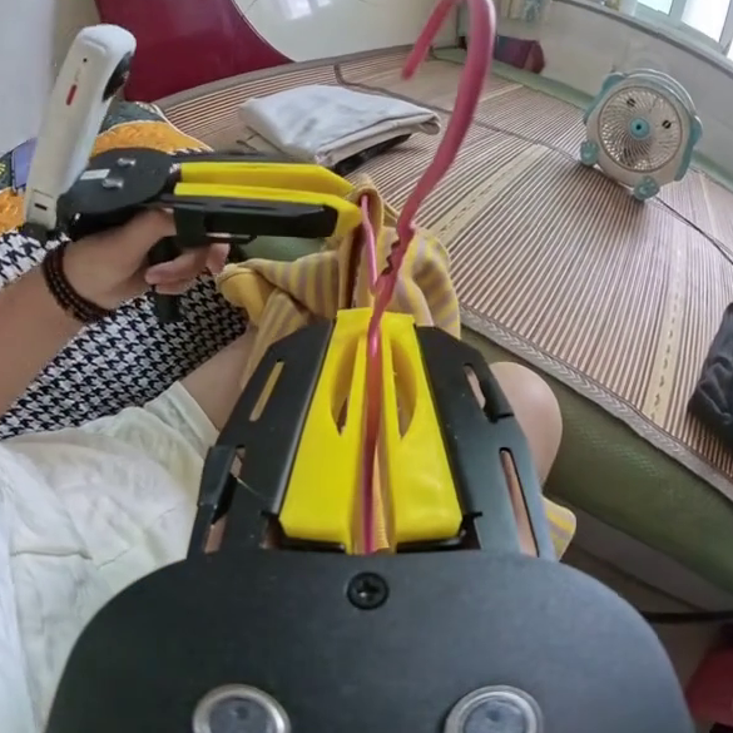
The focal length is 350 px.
From this vantage point, how far off is point (694, 256) in centimeters? Number only.
=> 56.0
Say the depth of point (603, 58). Use centimeters. Number only.
=> 103.8
Guess how far point (662, 157) is from the lens. Use centimeters. Number only.
=> 57.0
